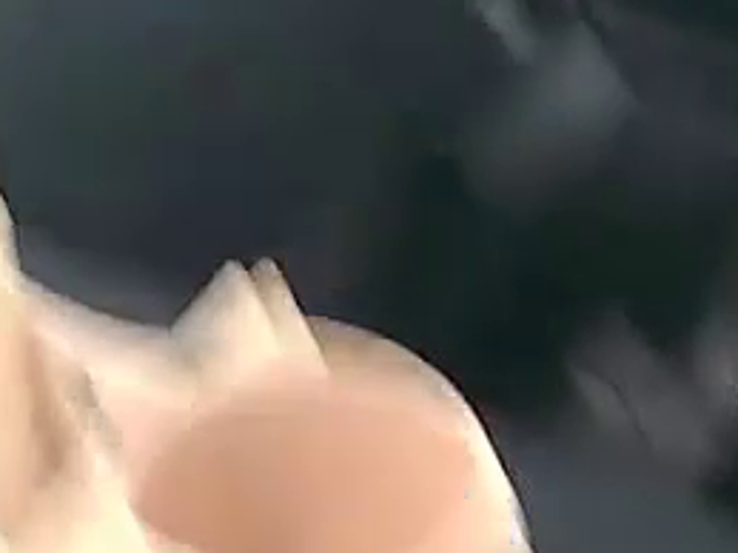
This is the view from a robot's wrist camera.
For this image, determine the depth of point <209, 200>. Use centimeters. 92.9
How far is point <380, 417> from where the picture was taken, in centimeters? 27.9
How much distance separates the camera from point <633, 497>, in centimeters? 52.4
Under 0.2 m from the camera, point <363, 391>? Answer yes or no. no
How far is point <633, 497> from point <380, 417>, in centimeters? 27.2
